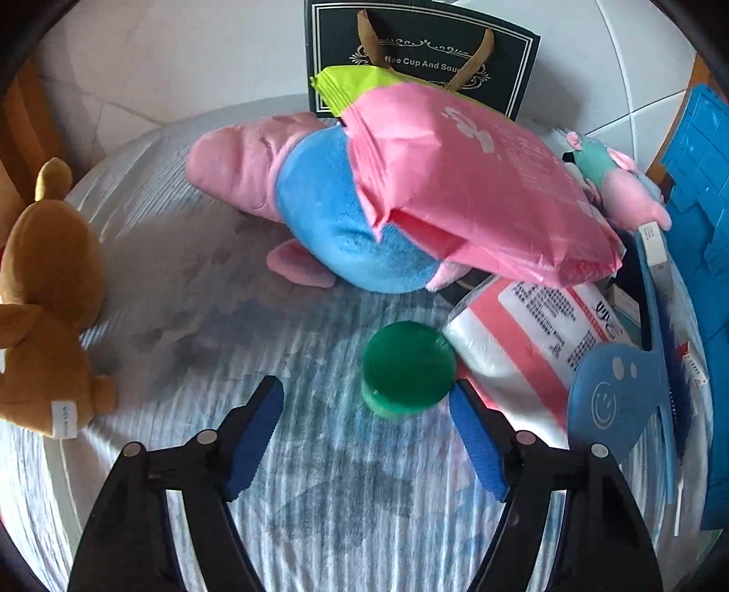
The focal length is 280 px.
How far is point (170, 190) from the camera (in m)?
0.227
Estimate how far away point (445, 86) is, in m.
0.238
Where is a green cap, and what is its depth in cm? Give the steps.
Position in the image: (408, 374)
Edges: (361, 369), (456, 369)
Size in the image = 456 - 361 = 95 px
True size ≈ 4.1 cm
Distance = focal length × true size / size in the image = 280 × 4.1 / 95 = 12.1 cm
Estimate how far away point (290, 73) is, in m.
0.324
